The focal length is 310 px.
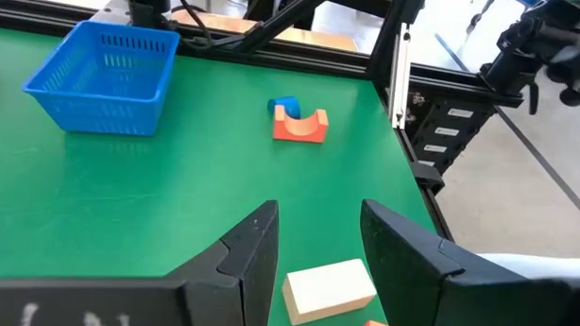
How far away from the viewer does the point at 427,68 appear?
546mm

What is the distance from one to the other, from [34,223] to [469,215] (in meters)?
1.72

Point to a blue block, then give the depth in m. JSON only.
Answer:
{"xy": [286, 102], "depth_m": 0.373}

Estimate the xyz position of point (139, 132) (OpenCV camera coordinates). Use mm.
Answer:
(-155, -31, 312)

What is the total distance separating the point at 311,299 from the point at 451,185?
169.8 centimetres

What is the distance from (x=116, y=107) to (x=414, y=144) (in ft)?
1.65

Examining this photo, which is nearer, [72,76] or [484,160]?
[72,76]

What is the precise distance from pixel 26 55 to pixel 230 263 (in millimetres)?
477

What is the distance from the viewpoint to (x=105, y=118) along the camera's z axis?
0.957ft

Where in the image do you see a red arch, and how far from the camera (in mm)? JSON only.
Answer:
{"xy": [300, 128], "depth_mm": 360}

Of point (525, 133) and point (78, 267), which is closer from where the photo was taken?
point (78, 267)

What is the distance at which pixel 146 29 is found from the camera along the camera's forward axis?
36.6 cm

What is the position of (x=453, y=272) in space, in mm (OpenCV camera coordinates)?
(31, 21, 58)

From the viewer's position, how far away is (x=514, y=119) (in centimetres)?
234.6

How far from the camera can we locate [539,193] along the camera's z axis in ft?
5.82

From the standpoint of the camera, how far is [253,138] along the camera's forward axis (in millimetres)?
355

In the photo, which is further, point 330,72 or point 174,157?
point 330,72

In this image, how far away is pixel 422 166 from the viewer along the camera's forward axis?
374 millimetres

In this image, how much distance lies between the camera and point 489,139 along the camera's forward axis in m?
2.09
